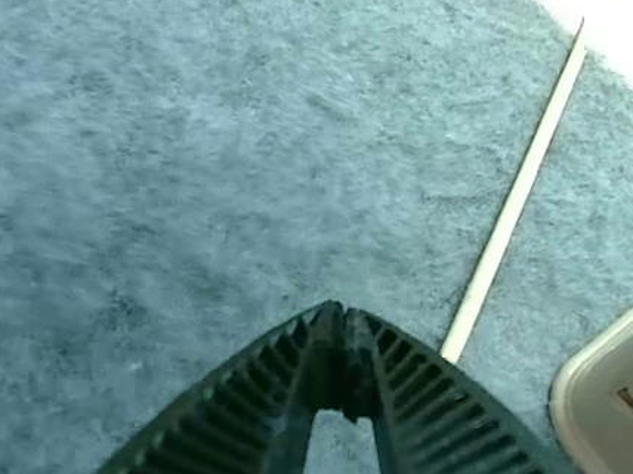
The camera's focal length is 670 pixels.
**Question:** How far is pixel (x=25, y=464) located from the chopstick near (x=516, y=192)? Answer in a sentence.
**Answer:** I'd say 0.160 m.

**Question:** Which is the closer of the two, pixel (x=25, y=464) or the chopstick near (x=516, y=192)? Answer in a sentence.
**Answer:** Pixel (x=25, y=464) is in front.

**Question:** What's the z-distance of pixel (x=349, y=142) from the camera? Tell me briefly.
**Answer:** 0.222 m from the camera.

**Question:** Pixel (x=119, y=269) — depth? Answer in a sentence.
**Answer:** The camera is 0.192 m from pixel (x=119, y=269).

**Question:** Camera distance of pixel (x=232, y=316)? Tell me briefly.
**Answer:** Approximately 0.189 m.

